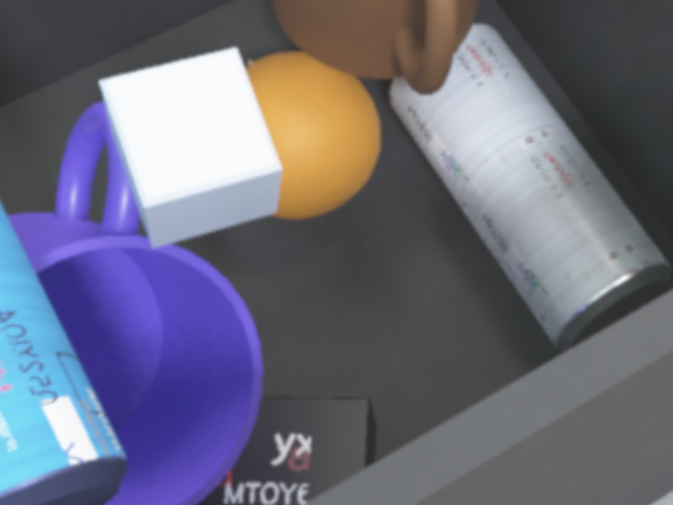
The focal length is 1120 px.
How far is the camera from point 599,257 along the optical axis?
398mm

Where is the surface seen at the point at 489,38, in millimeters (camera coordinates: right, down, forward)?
(61, -86, 450)

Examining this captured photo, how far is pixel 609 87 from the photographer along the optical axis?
1.463ft

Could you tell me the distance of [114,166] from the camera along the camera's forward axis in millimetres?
327

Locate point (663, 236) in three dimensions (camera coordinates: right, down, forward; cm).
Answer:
(13.7, -0.7, 45.7)

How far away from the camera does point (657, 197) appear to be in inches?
17.81

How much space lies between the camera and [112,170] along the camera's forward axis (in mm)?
327

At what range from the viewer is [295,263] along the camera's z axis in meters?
0.468

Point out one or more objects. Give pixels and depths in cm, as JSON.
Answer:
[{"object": "block", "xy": [193, 145], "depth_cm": 29.2}, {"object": "can", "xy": [533, 193], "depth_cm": 41.4}]

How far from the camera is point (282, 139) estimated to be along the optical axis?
0.423m

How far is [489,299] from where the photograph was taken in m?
0.453
